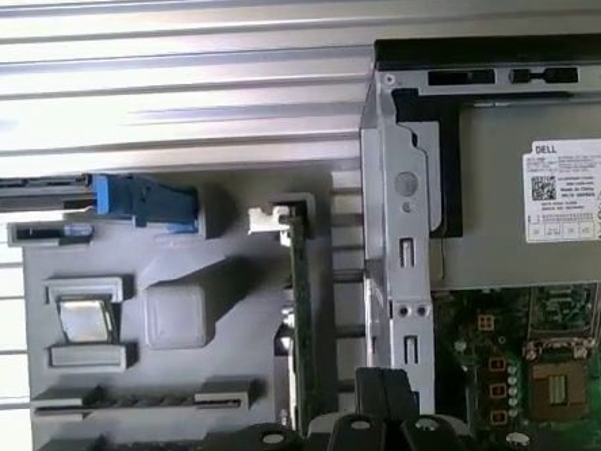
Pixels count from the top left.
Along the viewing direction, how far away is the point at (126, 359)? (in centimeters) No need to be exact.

approximately 37 cm

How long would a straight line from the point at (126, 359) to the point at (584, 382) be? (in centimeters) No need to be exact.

approximately 32 cm

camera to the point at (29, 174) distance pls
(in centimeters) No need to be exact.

approximately 39 cm

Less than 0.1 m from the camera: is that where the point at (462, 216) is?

no

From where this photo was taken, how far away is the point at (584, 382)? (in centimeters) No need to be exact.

approximately 35 cm

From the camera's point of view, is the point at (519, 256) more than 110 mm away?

yes

